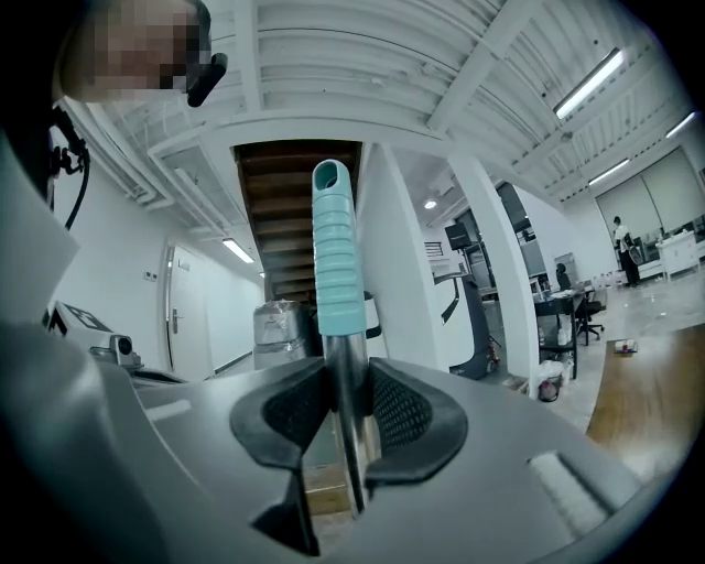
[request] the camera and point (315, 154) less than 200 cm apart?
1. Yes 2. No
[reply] 1
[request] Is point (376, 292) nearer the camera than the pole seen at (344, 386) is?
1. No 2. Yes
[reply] 1
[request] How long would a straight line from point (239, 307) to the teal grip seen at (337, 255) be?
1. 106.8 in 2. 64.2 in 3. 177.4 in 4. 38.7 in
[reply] 3
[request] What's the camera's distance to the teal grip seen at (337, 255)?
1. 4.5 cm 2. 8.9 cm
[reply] 2
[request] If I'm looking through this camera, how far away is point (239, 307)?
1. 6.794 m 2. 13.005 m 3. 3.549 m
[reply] 3
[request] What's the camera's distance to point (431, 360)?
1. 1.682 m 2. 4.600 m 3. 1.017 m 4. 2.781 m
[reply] 3
